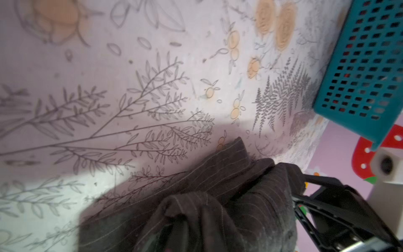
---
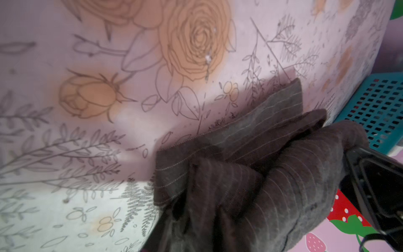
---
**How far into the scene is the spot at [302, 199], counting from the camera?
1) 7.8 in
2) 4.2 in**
2

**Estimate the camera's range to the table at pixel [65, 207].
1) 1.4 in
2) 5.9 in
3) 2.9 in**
3

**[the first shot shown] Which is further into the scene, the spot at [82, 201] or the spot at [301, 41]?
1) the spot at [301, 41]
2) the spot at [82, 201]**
1

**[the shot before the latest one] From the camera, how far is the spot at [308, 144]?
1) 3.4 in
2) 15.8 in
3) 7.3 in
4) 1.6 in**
2

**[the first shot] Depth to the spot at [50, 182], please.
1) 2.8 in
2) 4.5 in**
1

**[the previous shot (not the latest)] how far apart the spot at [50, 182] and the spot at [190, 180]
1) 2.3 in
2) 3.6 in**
2

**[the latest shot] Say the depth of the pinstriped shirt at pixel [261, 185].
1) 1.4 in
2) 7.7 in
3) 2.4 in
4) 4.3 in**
4

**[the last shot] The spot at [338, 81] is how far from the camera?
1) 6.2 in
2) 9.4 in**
2

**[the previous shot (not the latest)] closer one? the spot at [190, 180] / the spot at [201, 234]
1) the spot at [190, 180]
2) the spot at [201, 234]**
2

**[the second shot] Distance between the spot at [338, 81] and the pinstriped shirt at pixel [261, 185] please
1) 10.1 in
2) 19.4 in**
1

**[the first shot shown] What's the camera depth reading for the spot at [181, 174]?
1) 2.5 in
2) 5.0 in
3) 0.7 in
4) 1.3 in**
2

